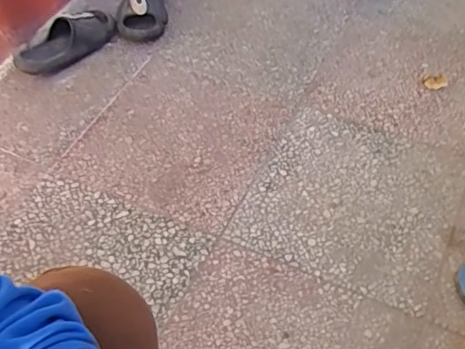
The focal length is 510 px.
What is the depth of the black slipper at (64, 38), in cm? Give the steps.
Opposite edges: (17, 68), (110, 15)
True size parallel to the image plane ≈ 25.9 cm
Size in pixels = √((110 − 17)² + (68 − 15)²) = 107 px
Distance from the camera = focal length × true size ÷ size in pixels = 510 × 25.9 ÷ 107 = 123.4 cm
